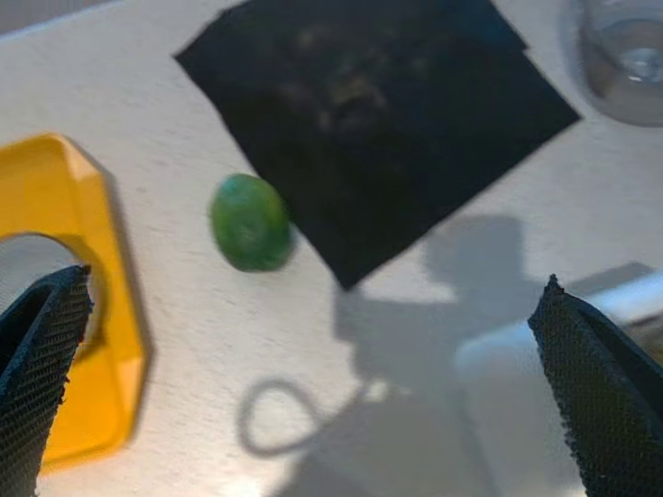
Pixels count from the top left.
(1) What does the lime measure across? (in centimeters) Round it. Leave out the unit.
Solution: 6
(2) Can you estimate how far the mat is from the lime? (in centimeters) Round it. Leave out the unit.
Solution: 15
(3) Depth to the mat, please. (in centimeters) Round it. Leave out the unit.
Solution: 49
